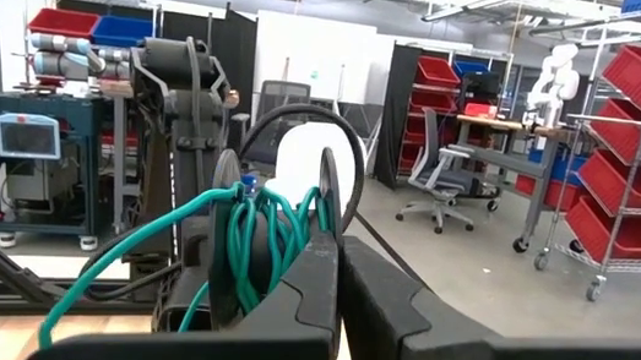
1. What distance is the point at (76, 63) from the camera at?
roughly 204 centimetres
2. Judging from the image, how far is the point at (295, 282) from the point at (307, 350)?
roughly 4 centimetres
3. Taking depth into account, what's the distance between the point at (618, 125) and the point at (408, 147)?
roughly 206 centimetres
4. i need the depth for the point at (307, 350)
roughly 3 centimetres
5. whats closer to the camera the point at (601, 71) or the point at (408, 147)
the point at (601, 71)
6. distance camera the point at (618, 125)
roughly 246 centimetres
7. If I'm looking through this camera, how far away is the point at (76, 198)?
roughly 243 centimetres
